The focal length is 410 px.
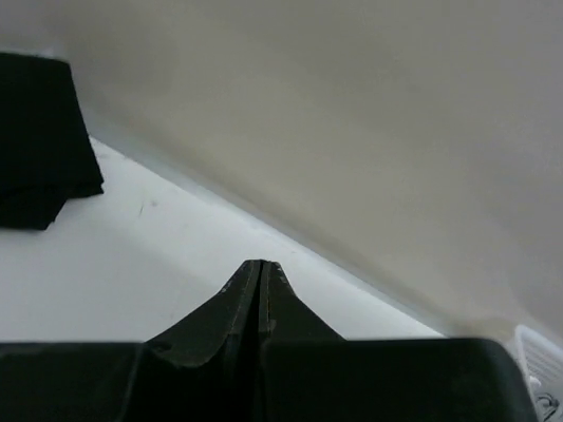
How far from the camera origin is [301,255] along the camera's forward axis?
0.621 meters

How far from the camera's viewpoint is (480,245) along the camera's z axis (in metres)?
0.582

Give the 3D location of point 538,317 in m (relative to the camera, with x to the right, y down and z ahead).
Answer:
(0.432, 0.179, 0.689)

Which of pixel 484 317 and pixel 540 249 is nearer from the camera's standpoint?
pixel 540 249

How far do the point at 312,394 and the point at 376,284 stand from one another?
680 millimetres

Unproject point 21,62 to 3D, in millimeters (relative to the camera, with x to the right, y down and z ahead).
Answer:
(-269, -154, 423)

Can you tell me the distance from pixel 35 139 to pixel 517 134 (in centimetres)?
49.8

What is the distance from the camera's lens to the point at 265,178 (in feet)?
1.833

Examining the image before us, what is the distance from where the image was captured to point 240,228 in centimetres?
57.7

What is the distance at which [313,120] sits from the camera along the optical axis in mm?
474

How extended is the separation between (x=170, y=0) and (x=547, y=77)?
36.2 centimetres

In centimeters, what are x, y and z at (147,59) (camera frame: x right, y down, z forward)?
(-14.8, -16.6, 45.4)

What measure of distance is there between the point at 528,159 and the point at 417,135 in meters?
0.125

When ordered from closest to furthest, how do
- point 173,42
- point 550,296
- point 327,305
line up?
point 173,42 < point 327,305 < point 550,296

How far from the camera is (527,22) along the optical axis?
35.5 centimetres

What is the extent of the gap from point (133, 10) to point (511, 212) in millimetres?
496

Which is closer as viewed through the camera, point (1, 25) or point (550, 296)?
point (1, 25)

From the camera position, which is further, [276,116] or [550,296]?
[550,296]

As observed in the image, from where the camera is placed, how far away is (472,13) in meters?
0.357

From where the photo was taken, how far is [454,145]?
0.463 m

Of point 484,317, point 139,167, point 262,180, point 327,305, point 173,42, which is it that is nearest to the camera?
point 173,42

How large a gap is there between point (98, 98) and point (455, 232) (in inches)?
19.67

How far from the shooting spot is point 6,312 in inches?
14.39
